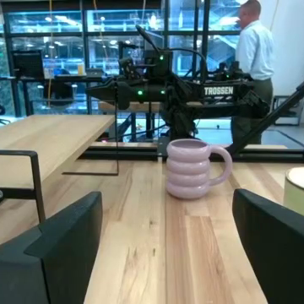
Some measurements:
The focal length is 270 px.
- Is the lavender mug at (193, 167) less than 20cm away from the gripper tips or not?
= nope
